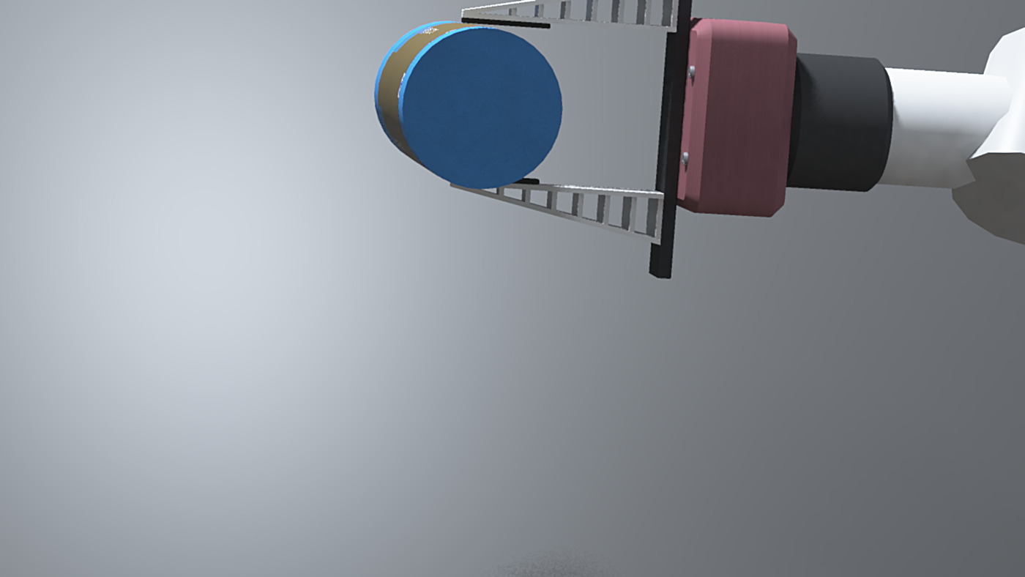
<question>What's the depth of the bottle at pixel x=468, y=103 in this frame?</question>
<answer>The camera is 1.093m from the bottle at pixel x=468, y=103.</answer>
<question>Let me know the depth of the surface at x=974, y=302.</question>
<answer>Maybe 1.419m.</answer>
<question>I'm trying to figure out if the surface at x=724, y=76 or the surface at x=278, y=520 is closer to the camera. Which?</question>
<answer>The surface at x=724, y=76.</answer>
<question>Depth estimate for the surface at x=721, y=182, please.</question>
<answer>Maybe 1.163m.</answer>
<question>What is the true 3D distance from the bottle at pixel x=468, y=103 to the surface at x=679, y=40?</question>
<answer>Estimated: 0.119m.</answer>
<question>Depth to the surface at x=679, y=40, please.</question>
<answer>Approximately 1.175m.</answer>
<question>I want to know how far the surface at x=278, y=520 is from the surface at x=1007, y=61.</question>
<answer>Estimated: 0.391m.</answer>
<question>Distance from camera to the surface at x=1007, y=61: does it exceed 0.96m?</question>
<answer>Yes.</answer>
